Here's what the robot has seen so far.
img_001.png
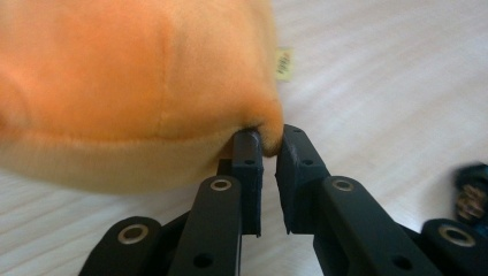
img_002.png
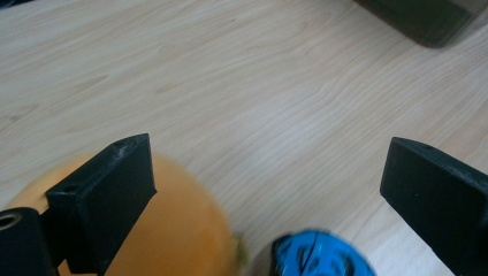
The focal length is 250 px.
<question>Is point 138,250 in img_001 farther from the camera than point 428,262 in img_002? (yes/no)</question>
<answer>No</answer>
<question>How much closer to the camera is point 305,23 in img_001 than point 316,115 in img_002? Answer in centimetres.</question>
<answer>6.3 cm</answer>
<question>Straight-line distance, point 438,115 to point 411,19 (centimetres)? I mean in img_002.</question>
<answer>15.9 cm</answer>
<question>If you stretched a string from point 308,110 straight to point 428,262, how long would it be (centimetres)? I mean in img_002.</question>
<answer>15.9 cm</answer>
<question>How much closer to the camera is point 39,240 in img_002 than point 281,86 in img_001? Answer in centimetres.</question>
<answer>11.5 cm</answer>
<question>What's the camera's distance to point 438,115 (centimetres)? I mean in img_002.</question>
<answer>25.8 cm</answer>
